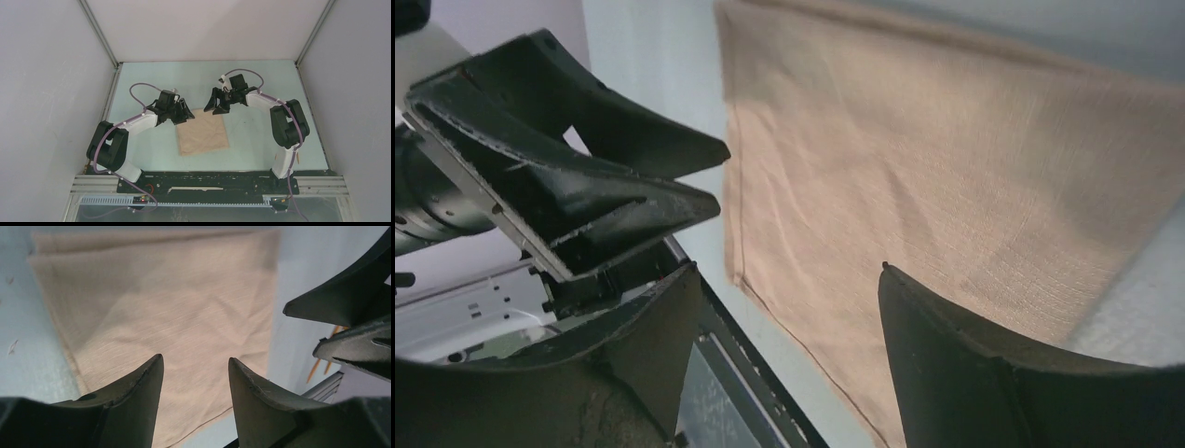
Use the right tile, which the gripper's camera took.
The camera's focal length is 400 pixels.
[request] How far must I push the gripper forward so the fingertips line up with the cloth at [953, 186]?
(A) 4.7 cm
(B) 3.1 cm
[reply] A
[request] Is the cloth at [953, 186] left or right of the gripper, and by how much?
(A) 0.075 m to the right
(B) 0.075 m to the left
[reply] A
